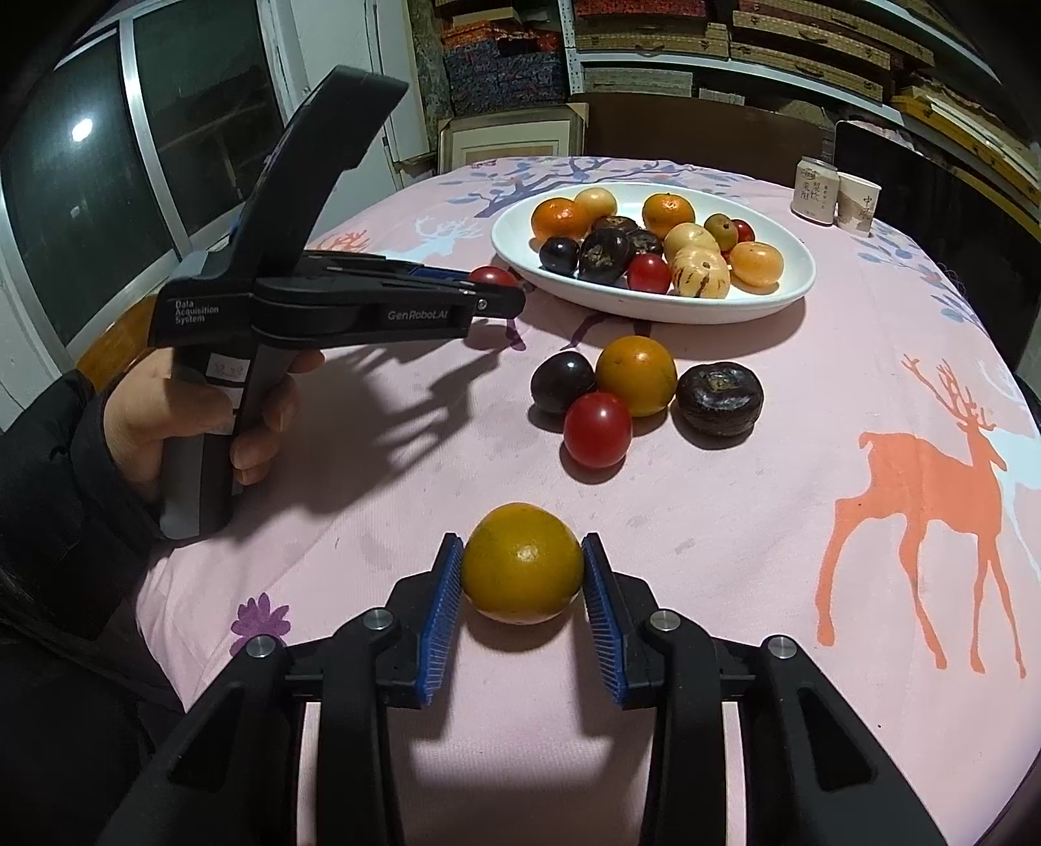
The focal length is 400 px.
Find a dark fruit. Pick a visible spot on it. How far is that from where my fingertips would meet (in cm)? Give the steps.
Where the fingertips would meet: at (527, 554), depth ≈ 12.9 cm
Dark fruit: at (565, 374), depth ≈ 17.2 cm
Forward = object depth − fingertip depth = 17.2 − 12.9 = 4.3 cm
Right of the fingertips ≈ 1.7 cm
Down from the fingertips ≈ -6.7 cm
Distance = √(forward² + right² + down²) = √(4.3² + 1.7² + (-6.7)²) = 8.1 cm
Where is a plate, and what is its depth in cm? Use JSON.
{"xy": [511, 233], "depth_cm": 29.9}
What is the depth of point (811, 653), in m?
0.101
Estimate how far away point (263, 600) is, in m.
0.134
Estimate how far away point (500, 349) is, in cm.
23.3
